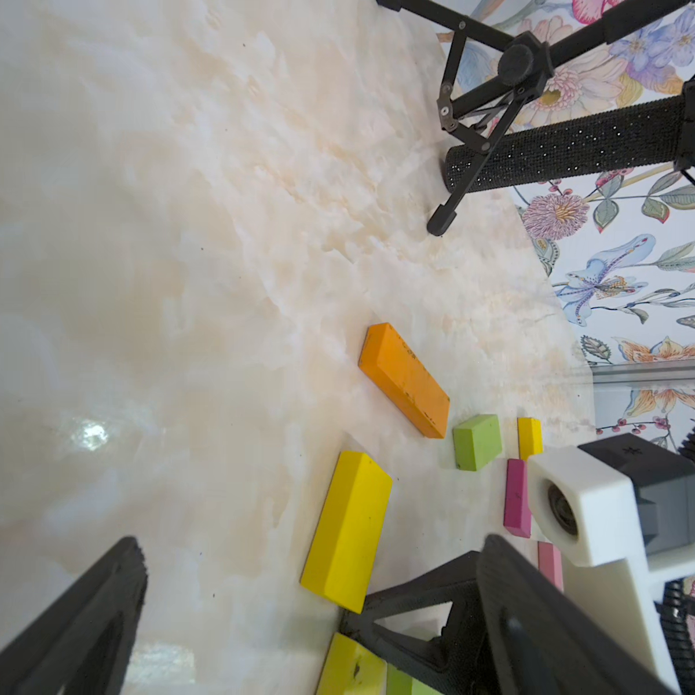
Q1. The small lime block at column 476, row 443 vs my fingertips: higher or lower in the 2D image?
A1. higher

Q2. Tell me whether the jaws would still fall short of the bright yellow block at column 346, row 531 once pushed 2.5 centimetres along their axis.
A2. yes

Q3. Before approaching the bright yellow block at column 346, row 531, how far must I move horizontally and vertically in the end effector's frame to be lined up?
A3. 1.4 centimetres to the right / 6.4 centimetres down

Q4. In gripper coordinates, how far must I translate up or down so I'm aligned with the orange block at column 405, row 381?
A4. 3.6 centimetres down

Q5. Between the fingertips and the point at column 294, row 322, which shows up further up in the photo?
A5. the point at column 294, row 322

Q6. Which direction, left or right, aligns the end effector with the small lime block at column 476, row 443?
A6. right

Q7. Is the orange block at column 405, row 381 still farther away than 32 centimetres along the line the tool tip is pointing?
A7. no

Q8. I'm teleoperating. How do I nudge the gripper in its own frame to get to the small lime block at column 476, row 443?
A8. 12.1 centimetres to the right / 10.9 centimetres down / 16.5 centimetres forward

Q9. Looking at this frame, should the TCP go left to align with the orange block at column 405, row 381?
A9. no

